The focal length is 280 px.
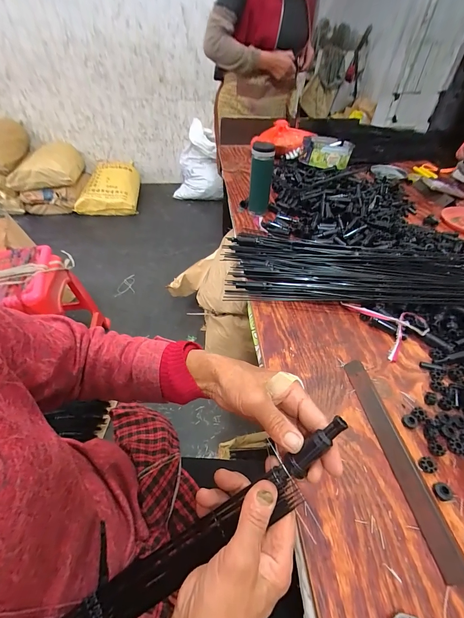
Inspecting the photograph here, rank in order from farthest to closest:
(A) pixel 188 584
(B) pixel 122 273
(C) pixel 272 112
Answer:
(B) pixel 122 273
(C) pixel 272 112
(A) pixel 188 584

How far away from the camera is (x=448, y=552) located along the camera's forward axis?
0.302m

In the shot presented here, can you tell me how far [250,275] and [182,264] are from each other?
4.907 ft

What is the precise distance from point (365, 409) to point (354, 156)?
123.5cm

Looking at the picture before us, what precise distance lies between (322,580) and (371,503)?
10.0 cm

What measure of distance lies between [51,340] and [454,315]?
2.180ft

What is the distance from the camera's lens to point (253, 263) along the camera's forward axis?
642 mm

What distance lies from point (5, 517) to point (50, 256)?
1.225 meters

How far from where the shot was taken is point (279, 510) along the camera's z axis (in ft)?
0.808

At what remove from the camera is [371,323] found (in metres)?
0.538

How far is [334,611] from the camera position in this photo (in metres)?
0.274

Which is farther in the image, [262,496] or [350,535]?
[350,535]

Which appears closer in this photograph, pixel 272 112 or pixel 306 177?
pixel 306 177

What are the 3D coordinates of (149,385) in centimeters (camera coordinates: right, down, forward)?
(-10.1, 9.3, 33.5)

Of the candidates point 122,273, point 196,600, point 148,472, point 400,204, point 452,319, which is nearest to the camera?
point 196,600

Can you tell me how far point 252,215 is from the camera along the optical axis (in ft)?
2.758

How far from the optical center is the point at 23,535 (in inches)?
7.06

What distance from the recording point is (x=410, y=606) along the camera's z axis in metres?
0.277

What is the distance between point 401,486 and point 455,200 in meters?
1.044

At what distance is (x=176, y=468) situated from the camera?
47.6 cm

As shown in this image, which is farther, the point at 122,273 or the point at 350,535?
the point at 122,273

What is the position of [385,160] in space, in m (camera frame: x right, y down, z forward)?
(0.752, -0.728, 1.349)

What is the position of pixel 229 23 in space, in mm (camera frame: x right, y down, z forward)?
(-10, -1260, 1215)
